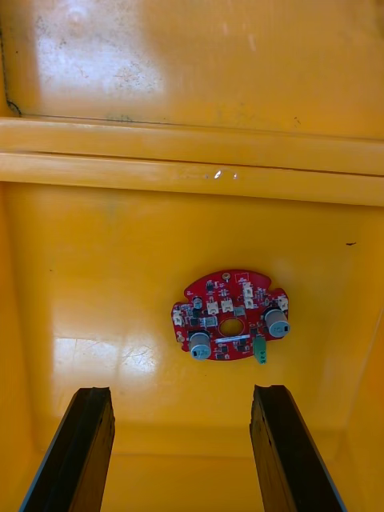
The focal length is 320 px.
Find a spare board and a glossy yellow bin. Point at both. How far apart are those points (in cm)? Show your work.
Spare board: at (230, 315), depth ≈ 24.9 cm
Glossy yellow bin: at (193, 152), depth ≈ 15.7 cm
Gap across the image ≈ 10.6 cm
Depth gap = 24.9 − 15.7 = 9.2 cm
Distance = √(gap across the image² + depth gap²) = √(10.6² + 9.2²) = 14.0 cm
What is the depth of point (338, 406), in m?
0.29
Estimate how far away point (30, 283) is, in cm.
25.1
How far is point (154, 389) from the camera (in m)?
0.29
